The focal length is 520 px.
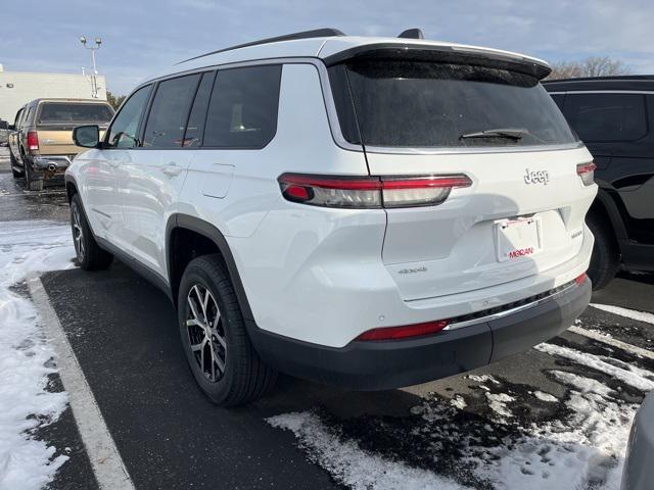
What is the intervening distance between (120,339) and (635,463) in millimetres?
3349

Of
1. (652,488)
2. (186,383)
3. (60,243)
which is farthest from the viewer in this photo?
(60,243)

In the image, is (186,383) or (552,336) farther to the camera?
(186,383)

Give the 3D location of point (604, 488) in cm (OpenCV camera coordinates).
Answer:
(115, 101, 217)

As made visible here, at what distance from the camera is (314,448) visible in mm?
2510

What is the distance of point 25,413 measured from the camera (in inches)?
110

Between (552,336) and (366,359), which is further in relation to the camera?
(552,336)

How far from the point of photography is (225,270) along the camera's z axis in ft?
8.73

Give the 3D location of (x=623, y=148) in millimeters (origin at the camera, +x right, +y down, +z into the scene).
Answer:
(2353, -765, 4152)

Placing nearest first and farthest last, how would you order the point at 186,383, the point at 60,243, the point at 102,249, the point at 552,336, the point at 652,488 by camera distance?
the point at 652,488, the point at 552,336, the point at 186,383, the point at 102,249, the point at 60,243

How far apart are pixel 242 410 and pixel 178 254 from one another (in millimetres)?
1027

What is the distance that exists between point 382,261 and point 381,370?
1.41 ft

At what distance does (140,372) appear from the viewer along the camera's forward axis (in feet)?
10.8

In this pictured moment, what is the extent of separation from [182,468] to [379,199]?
1529mm

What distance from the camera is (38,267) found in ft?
18.4

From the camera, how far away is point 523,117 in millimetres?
2539

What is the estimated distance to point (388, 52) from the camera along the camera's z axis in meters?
2.17

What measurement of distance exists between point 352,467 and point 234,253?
1108 mm

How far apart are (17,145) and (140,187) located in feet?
40.4

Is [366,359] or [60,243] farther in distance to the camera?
[60,243]

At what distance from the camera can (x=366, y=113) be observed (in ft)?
6.84

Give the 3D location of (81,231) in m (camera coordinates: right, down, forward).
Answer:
(-2.50, -0.14, 5.32)

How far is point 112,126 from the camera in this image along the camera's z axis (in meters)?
4.54
